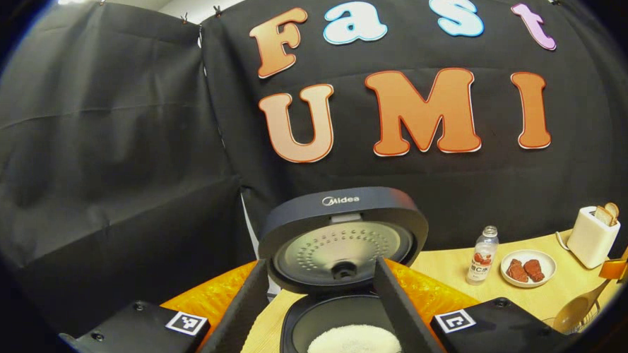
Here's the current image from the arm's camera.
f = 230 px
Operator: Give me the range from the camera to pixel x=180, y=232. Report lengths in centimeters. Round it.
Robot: Its depth is about 70 centimeters.
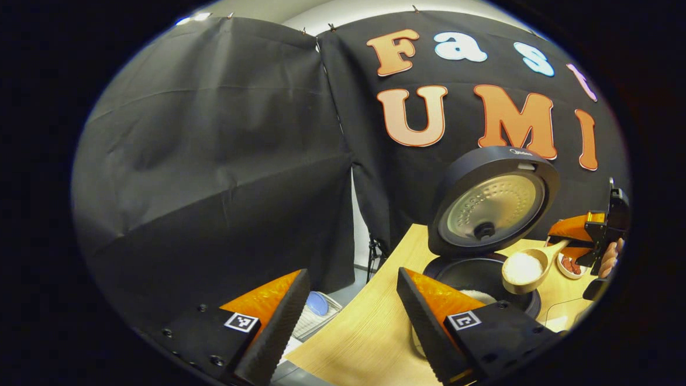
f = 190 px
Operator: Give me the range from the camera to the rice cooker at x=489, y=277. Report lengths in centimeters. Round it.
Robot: Its depth is about 28 centimeters.
